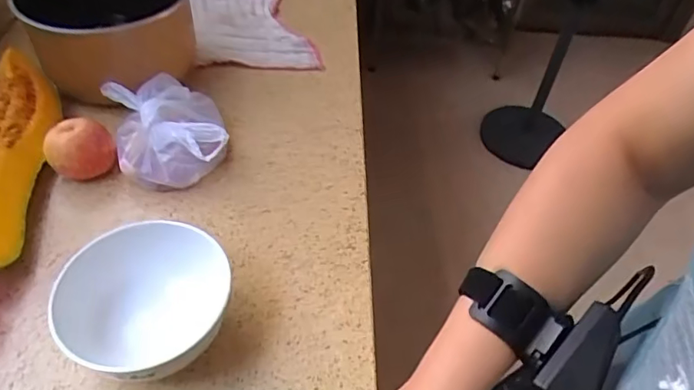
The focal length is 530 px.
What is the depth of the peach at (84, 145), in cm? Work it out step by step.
Opposite edges: (42, 149), (116, 149)
Physical size ≈ 9.2 cm
Size in pixels = 116 − 42 = 74 px
Distance = focal length × physical size / size in pixels = 530 × 9.2 / 74 = 65.9 cm
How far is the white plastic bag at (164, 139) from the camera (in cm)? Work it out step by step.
Opposite edges: (116, 135), (229, 135)
Physical size ≈ 14.7 cm
Size in pixels = 229 − 116 = 113 px
Distance = focal length × physical size / size in pixels = 530 × 14.7 / 113 = 68.9 cm
